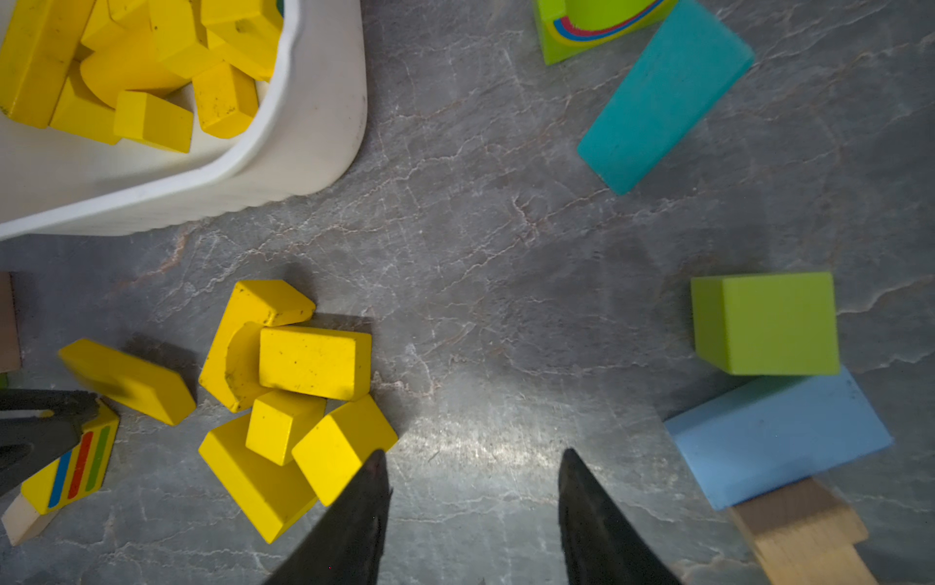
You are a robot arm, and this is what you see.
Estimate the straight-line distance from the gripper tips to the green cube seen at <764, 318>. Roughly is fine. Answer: around 10 centimetres
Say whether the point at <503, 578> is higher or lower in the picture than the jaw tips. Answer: lower
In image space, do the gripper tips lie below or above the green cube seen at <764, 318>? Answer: below
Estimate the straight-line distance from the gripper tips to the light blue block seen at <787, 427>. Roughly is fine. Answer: around 11 centimetres
